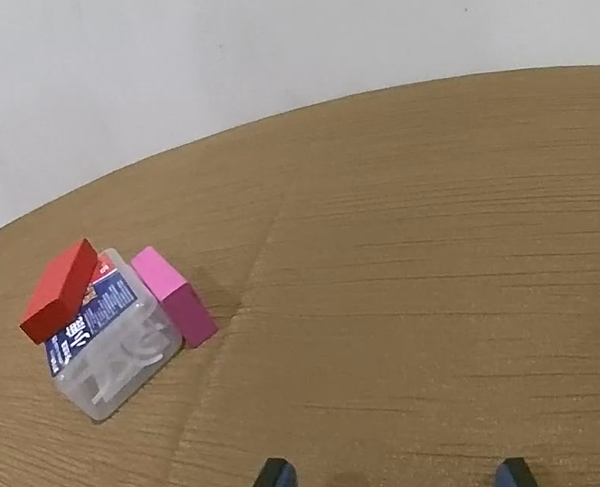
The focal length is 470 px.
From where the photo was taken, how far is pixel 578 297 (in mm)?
152

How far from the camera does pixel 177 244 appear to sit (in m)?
0.310

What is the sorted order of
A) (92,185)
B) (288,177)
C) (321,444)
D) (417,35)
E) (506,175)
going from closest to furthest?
(321,444) < (506,175) < (288,177) < (417,35) < (92,185)

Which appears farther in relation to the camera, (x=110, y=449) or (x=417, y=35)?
(x=417, y=35)

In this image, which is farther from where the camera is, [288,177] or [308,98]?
[308,98]

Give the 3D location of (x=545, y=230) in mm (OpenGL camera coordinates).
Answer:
(107, 9, -188)

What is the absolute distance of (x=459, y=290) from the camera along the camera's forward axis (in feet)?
0.587

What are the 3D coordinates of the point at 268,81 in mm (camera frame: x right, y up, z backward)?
(-37, 168, -469)

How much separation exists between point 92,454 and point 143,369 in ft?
0.155

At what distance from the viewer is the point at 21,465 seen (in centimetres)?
20.3

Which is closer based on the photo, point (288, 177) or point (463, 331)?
point (463, 331)

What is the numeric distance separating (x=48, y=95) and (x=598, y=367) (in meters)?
0.643

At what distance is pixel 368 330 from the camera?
0.594ft

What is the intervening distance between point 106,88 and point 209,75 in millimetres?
140

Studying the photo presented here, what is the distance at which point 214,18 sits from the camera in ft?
1.429

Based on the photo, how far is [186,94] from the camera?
1.645ft

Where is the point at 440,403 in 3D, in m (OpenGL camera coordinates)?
(0.045, -0.052, -0.142)

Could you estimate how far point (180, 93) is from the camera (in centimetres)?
50.1

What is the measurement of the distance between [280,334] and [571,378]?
0.389ft

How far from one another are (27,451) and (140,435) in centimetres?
9.0

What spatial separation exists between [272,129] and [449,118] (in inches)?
6.77

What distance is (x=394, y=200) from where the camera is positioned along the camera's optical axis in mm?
250

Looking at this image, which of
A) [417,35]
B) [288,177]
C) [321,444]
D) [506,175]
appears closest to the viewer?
[321,444]
